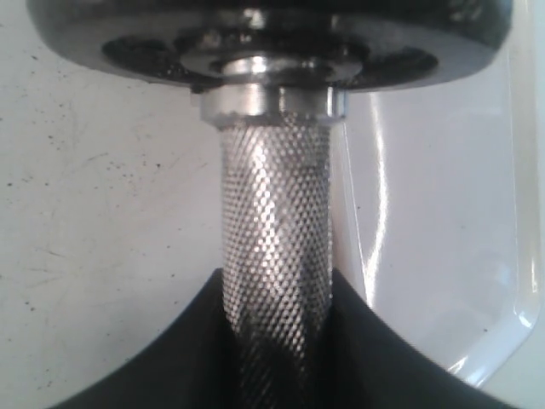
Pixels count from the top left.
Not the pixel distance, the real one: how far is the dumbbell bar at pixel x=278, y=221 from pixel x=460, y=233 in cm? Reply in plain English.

Around 20.0 centimetres.

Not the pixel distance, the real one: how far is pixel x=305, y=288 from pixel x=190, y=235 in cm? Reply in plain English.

Around 6.1 centimetres.

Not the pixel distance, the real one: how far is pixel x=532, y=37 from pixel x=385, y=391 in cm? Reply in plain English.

Around 35.3 centimetres.

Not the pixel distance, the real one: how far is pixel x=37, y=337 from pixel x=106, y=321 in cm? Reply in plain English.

Around 1.7 centimetres.

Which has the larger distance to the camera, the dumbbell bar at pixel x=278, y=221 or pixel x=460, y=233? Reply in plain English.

It's pixel x=460, y=233.

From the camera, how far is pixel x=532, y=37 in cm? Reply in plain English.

Around 32.6 centimetres.

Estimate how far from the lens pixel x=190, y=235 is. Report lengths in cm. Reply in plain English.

I'd say 13.4 centimetres.

